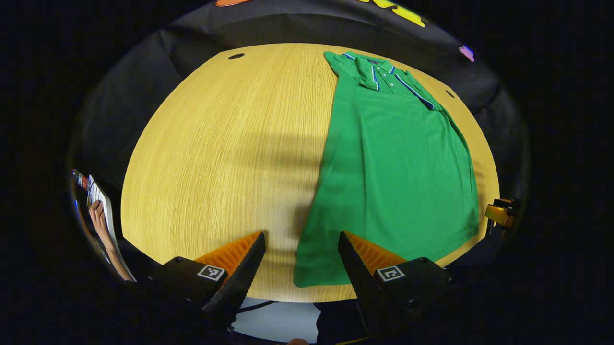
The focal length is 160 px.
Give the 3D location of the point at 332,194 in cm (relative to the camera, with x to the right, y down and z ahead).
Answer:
(2.9, 2.4, 16.3)

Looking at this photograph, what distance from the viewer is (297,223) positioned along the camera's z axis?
15.4 cm

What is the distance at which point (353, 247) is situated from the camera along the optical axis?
102 mm

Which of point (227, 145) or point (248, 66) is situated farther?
point (248, 66)

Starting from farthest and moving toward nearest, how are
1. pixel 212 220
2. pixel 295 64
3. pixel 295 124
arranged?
pixel 295 64 > pixel 295 124 > pixel 212 220

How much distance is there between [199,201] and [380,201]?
0.218 meters

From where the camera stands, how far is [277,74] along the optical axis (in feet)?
0.742

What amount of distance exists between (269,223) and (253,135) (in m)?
0.123

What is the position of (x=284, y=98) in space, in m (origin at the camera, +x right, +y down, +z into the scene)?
(-0.032, -0.131, 0.204)

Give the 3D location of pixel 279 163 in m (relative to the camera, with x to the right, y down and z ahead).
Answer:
(-0.029, -0.016, 0.173)

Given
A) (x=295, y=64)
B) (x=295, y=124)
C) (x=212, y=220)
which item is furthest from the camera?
(x=295, y=64)

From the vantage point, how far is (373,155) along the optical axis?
0.179 metres

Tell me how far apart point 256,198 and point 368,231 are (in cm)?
13.1

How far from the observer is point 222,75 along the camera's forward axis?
0.233 metres

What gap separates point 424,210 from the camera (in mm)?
158

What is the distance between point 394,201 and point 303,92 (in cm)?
21.9

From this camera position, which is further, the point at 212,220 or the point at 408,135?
the point at 408,135

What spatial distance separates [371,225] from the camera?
15.3 centimetres

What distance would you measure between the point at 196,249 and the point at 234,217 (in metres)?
0.083

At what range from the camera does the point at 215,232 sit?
14.6cm

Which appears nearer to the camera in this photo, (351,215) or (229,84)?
(351,215)

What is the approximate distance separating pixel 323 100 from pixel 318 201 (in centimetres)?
16.7

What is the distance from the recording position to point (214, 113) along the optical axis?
0.195 m
